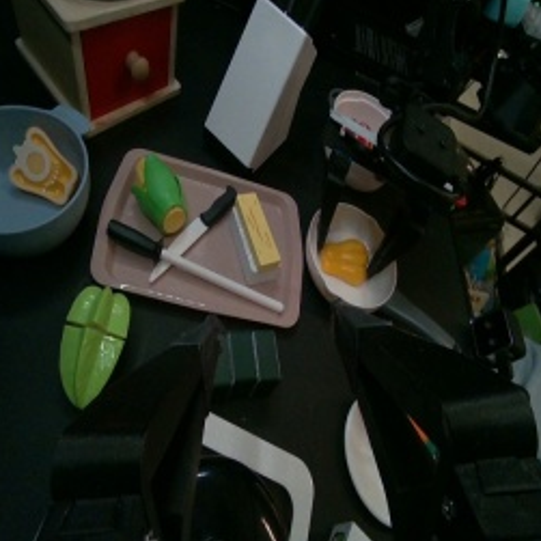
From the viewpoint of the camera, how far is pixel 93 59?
1.213 feet

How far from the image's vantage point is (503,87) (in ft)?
2.385

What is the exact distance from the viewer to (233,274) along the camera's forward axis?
1.228ft

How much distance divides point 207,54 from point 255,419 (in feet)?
1.460

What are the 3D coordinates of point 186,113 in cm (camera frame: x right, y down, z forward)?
(-11.8, -16.6, 47.5)

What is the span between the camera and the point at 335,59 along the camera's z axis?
675 millimetres

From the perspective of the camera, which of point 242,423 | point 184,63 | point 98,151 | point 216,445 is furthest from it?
point 184,63

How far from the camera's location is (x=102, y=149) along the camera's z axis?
404 millimetres

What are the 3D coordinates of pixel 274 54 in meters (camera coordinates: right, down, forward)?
(0.005, -0.195, 0.406)

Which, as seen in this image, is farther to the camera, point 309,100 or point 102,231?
point 309,100

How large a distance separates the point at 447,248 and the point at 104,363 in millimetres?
477

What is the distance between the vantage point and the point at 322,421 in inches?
13.25

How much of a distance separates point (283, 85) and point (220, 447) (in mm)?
313

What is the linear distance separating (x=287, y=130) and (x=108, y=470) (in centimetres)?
46.2

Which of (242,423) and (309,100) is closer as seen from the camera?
(242,423)

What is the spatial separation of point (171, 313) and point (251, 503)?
157 mm

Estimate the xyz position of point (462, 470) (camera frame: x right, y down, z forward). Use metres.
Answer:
(0.040, 0.032, 0.070)

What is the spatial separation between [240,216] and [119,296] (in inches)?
5.76

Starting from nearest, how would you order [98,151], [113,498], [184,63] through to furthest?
[113,498]
[98,151]
[184,63]

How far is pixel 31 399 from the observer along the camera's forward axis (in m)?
0.273

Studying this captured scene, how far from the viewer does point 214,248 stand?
0.381 meters

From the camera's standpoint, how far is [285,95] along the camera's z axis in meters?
0.423
